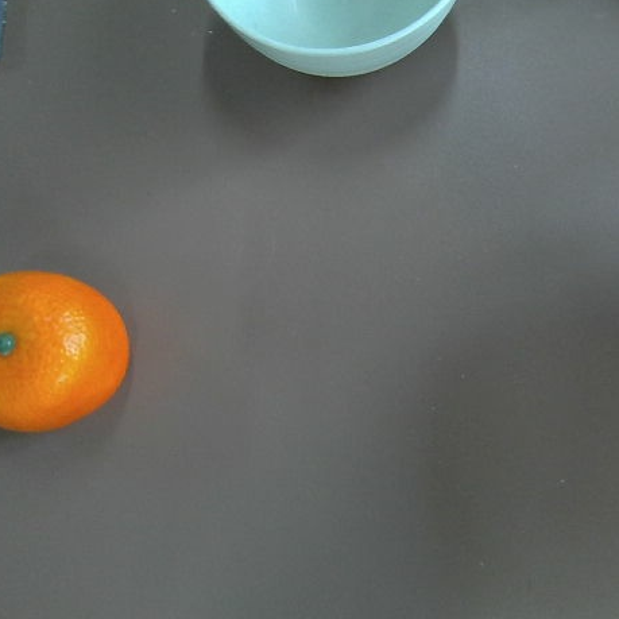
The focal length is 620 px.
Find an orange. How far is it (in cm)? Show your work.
Pixel: (45, 351)
Opposite edges: (47, 273), (47, 430)
Span in the image = 430 − 273 = 157 px
Physical span ≈ 7.0 cm
Depth = focal length × physical span / span in the image = 620 × 7.0 / 157 = 27.6 cm
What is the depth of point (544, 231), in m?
0.316
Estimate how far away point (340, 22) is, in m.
0.336
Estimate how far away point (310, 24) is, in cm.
33.6
